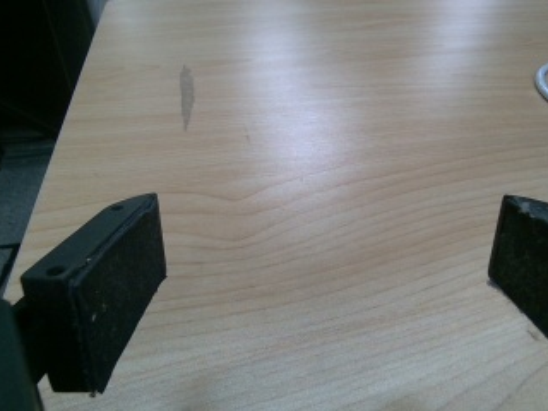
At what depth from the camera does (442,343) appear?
124 millimetres

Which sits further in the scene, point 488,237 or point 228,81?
point 228,81

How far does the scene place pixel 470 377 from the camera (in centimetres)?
11.6

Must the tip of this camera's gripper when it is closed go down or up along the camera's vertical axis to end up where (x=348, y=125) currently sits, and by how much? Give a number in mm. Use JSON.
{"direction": "up", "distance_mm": 56}

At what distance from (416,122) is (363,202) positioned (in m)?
0.087

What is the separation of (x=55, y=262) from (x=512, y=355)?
0.137m

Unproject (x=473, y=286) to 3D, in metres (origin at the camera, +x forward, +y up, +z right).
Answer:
(0.141, -0.032, 0.078)

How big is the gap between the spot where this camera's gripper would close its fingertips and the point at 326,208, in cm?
6.1

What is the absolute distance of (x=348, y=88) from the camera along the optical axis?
10.23 inches

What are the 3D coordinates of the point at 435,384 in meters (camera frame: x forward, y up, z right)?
(0.114, -0.056, 0.051)

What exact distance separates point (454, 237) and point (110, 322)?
0.462 ft

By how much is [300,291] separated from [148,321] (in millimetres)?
55

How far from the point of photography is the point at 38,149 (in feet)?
4.738

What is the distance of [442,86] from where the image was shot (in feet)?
0.871

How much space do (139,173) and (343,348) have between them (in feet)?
0.423

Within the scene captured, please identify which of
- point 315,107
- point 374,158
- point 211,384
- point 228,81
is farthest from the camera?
point 228,81

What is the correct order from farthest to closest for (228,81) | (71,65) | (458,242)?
(71,65) → (228,81) → (458,242)

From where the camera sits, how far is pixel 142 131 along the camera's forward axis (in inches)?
8.57

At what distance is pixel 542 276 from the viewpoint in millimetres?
78

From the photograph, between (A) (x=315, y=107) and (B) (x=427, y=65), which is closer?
(A) (x=315, y=107)

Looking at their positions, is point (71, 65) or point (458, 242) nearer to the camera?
point (458, 242)

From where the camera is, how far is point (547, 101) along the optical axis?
0.823ft

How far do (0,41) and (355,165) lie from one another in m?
1.350

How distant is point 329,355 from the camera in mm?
122

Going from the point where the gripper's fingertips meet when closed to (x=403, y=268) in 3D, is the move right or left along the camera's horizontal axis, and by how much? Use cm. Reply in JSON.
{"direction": "right", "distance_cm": 3.8}

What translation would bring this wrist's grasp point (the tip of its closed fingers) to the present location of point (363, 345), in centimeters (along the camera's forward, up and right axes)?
(1.1, -4.0, 1.6)

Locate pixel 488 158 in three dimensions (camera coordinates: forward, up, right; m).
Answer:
(0.202, 0.026, 0.120)
